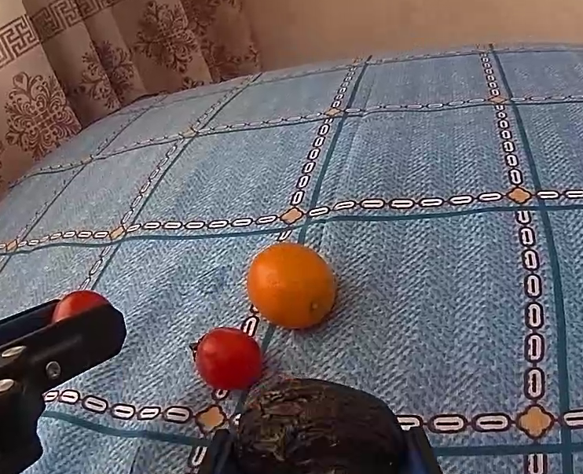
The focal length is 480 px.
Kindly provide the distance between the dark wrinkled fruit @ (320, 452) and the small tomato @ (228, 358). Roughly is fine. Roughly 99 millimeters
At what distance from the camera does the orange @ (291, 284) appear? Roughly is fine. Roughly 199 millimeters
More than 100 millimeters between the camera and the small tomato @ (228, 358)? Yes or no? Yes
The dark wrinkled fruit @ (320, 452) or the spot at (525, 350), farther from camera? The spot at (525, 350)
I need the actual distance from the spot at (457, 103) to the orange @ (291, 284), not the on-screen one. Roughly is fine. Roughly 227 millimeters
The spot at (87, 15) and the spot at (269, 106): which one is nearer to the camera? The spot at (269, 106)
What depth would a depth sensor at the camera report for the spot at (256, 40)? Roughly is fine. Roughly 1150 millimeters
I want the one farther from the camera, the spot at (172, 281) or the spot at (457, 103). The spot at (457, 103)
